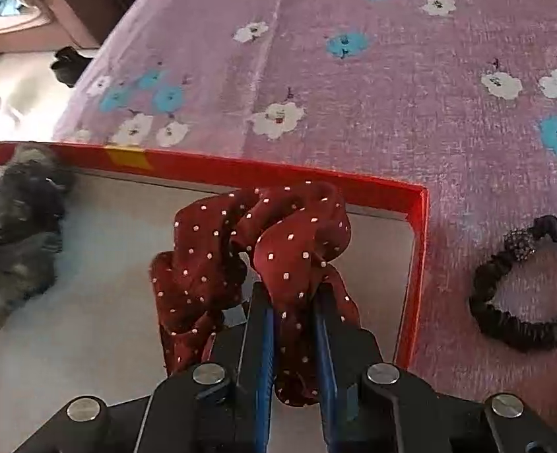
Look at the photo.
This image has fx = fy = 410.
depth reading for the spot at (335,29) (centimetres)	21.7
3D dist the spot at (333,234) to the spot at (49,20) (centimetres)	193.4
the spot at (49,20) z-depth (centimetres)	145.1
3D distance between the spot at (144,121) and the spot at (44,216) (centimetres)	8.5
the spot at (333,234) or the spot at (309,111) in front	spot at (333,234)
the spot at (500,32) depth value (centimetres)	18.4
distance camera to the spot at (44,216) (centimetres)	18.1
